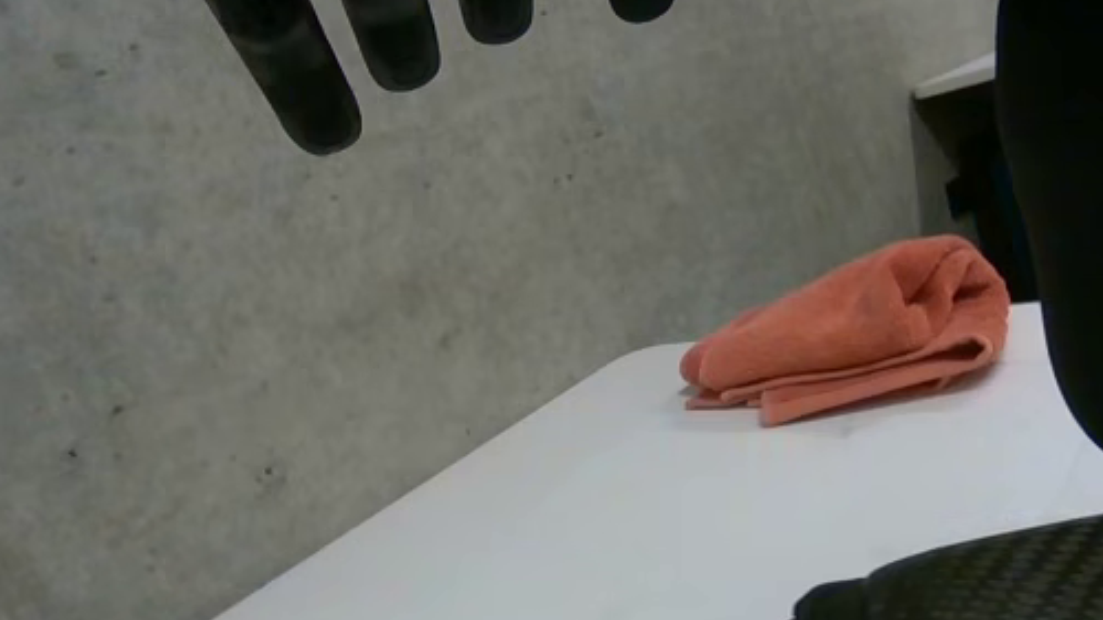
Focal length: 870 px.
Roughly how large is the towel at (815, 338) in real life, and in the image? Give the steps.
Physical span ~ 26.5 cm
Edge pixels: (682, 368), (1006, 296)
Span in the image = sqrt((1006 - 682)**2 + (368 - 296)**2) = 332 px
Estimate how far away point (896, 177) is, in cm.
162.2
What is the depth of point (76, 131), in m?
0.591
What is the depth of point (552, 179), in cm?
93.7
